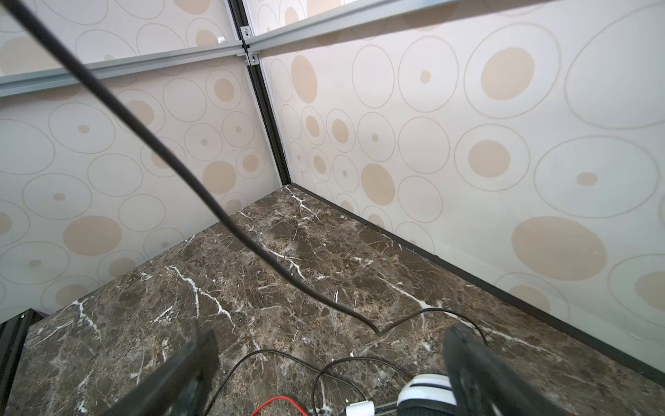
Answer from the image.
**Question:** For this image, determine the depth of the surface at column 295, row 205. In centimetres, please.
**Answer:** 74.3 cm

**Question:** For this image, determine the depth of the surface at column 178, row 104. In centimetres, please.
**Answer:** 63.3 cm

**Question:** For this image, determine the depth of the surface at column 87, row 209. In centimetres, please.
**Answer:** 57.6 cm

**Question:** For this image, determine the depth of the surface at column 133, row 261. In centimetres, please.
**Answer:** 67.5 cm

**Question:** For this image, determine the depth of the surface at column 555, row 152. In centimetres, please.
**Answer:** 30.1 cm

